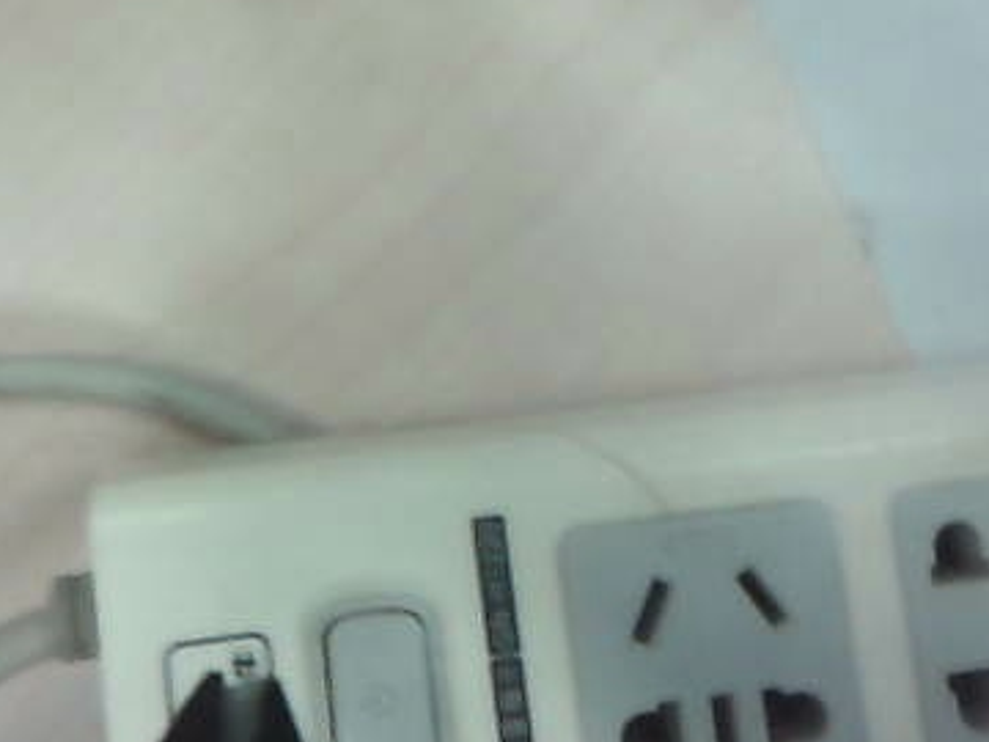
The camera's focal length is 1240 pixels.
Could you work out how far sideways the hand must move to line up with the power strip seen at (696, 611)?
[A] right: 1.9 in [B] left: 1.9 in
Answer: A
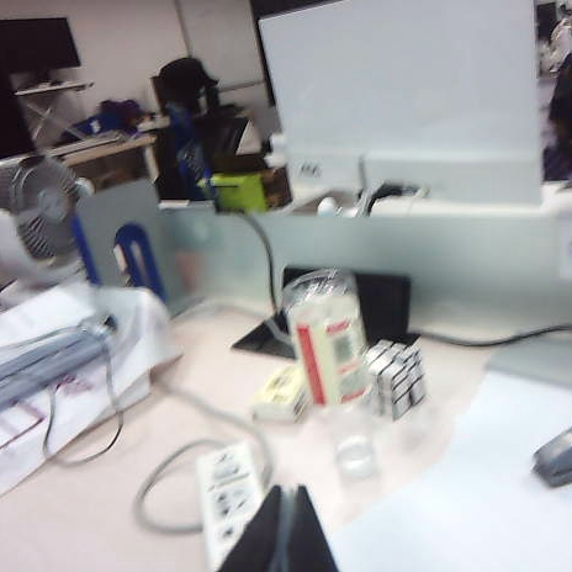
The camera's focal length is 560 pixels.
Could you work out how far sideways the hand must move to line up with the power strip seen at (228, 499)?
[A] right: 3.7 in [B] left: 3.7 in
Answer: B
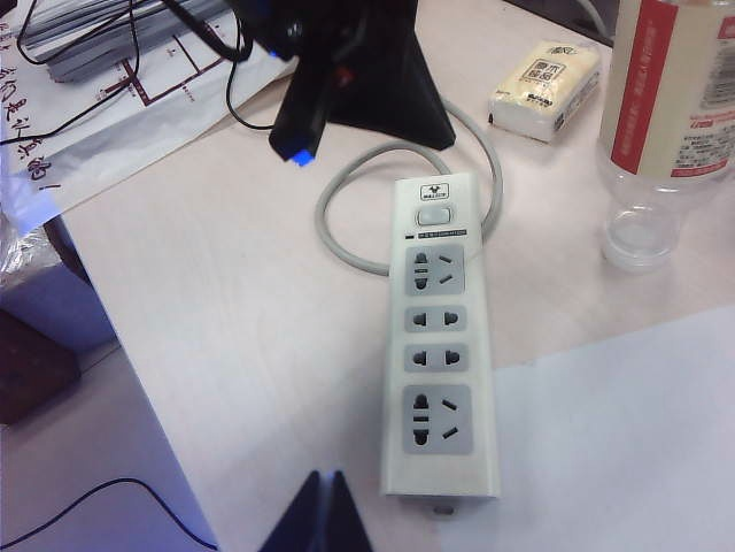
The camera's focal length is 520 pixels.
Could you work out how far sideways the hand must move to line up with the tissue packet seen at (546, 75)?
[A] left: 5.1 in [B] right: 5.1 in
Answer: B
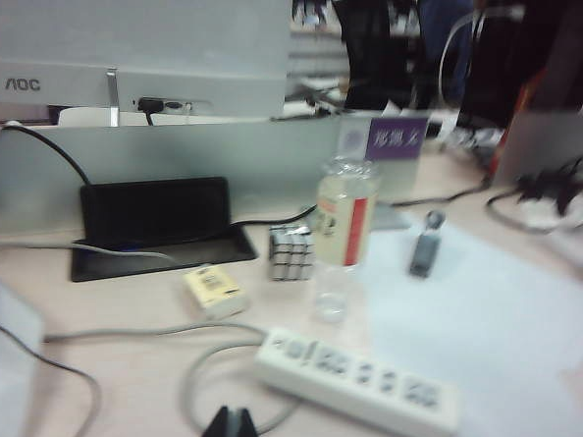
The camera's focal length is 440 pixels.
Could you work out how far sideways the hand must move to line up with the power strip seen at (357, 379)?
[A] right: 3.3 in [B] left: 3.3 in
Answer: A
